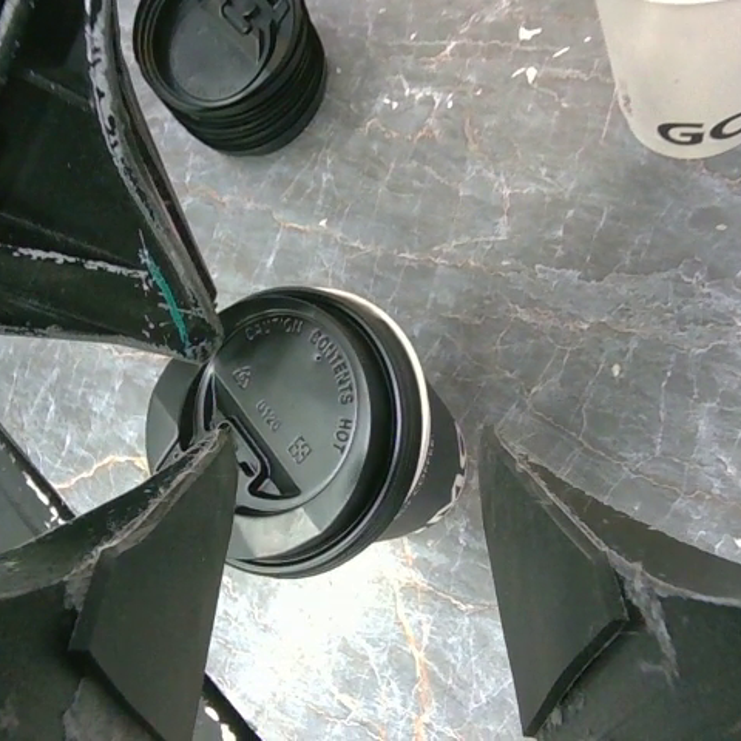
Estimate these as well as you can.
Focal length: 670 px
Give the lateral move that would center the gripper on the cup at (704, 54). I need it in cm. 11.5 right
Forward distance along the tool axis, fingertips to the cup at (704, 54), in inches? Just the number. 5.5
